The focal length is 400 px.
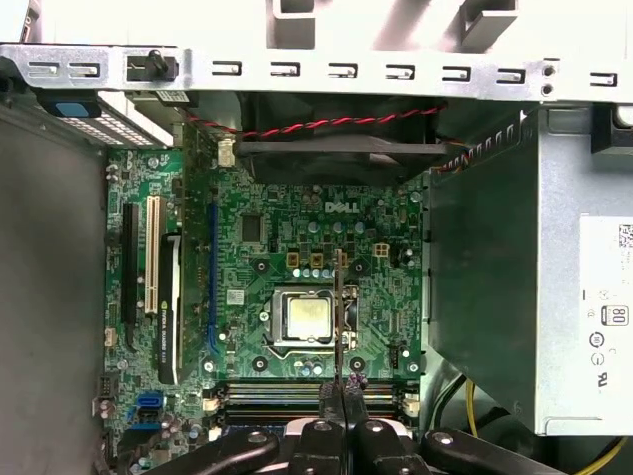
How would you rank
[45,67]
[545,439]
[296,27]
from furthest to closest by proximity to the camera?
[545,439]
[296,27]
[45,67]

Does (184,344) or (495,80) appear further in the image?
(184,344)

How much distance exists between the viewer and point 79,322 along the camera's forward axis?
0.272 meters

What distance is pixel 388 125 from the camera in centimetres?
16.5

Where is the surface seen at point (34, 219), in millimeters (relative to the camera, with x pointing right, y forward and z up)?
(-165, 229, 11)

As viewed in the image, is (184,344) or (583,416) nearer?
(583,416)

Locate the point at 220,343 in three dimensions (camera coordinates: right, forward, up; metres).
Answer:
(-0.074, 0.304, -0.082)

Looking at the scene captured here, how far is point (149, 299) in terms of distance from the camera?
28.8 centimetres

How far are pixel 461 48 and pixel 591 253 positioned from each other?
223 mm

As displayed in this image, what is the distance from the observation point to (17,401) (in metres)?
0.216

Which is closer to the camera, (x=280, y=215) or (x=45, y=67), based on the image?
(x=45, y=67)

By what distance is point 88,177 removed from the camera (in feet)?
0.928

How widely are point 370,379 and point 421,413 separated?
0.172 feet

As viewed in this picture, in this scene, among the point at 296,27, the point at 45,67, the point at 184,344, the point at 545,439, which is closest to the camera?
the point at 45,67

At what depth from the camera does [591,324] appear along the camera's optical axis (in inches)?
6.58

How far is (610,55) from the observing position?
33.0cm

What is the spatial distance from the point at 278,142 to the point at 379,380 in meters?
0.216

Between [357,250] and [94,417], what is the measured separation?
0.232 metres

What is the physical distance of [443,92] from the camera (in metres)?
0.153

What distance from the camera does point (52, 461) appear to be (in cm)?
24.4

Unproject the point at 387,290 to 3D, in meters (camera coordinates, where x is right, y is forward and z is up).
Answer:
(0.055, 0.308, -0.041)

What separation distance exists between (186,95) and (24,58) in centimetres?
6.0

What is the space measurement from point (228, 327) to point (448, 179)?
19.6cm
